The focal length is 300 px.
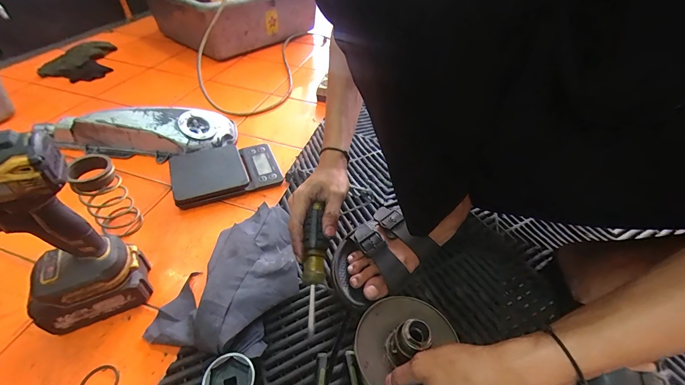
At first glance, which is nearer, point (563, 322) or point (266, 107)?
point (563, 322)

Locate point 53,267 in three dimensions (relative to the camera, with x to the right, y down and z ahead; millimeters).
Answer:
(-329, 86, 347)

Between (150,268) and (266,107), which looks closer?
(150,268)

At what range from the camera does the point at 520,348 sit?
0.234 m

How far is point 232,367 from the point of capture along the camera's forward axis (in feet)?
1.114

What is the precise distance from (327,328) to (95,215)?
0.393m

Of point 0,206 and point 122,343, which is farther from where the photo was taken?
point 122,343

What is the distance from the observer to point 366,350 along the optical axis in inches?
14.38

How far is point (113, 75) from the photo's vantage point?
0.835m

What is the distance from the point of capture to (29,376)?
0.347 m

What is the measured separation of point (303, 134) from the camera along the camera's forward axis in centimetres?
71.7

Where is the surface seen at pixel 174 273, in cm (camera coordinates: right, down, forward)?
(-24.5, 11.7, 44.4)

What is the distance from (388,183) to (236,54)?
0.695 metres

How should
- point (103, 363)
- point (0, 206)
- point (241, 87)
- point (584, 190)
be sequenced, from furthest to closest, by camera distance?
1. point (241, 87)
2. point (584, 190)
3. point (103, 363)
4. point (0, 206)

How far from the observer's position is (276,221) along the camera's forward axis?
498 mm

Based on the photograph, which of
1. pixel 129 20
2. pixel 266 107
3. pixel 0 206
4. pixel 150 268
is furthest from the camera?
pixel 129 20

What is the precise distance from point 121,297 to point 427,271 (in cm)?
42.2

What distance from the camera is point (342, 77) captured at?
0.458m

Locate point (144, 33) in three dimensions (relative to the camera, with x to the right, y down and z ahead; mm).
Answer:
(-717, -573, 1101)

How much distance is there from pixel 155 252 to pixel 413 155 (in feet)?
1.589

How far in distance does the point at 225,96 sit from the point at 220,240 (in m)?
0.554

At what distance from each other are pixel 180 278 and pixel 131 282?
0.062 metres

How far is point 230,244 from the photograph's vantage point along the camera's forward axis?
17.73 inches
